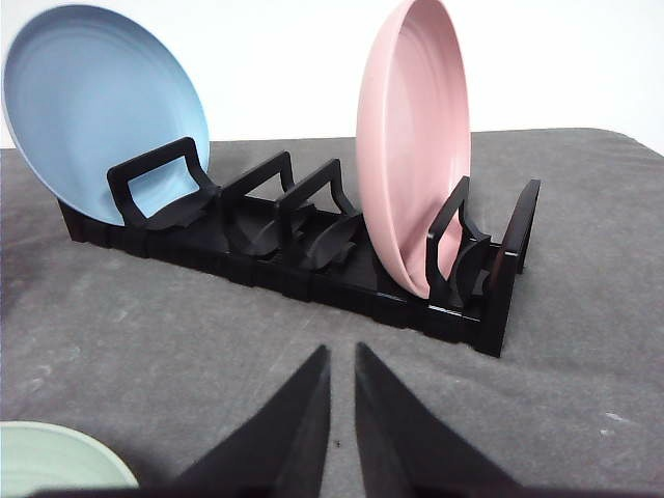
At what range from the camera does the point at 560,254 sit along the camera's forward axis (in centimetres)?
41.3

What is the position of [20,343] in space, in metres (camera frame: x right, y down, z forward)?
(-0.221, 0.066, 0.325)

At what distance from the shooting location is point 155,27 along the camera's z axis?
2.088 ft

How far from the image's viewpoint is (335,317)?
0.343m

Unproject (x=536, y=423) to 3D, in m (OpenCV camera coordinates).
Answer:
(0.108, 0.097, 0.261)

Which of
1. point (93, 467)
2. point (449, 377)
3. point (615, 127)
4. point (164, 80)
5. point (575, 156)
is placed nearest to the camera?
point (93, 467)

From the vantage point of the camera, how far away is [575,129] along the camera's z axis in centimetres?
71.9

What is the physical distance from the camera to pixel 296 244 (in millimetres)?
362

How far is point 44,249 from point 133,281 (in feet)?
0.383

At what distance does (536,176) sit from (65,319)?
1.662 ft

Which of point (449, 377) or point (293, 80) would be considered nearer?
point (449, 377)

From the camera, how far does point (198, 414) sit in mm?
271

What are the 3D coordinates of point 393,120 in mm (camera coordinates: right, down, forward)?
(37, -90, 332)

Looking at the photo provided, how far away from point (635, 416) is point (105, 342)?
33.4 centimetres

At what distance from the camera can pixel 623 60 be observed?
673 mm

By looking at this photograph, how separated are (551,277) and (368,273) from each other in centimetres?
14.8

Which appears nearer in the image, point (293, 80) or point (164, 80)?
point (164, 80)

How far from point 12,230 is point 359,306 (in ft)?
1.209

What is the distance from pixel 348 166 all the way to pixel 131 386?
396mm

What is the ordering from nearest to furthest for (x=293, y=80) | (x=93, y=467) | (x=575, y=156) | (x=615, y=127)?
(x=93, y=467) < (x=575, y=156) < (x=293, y=80) < (x=615, y=127)

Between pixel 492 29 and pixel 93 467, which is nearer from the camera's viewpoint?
pixel 93 467

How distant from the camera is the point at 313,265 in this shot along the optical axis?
0.364 metres

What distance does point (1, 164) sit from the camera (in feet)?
2.101
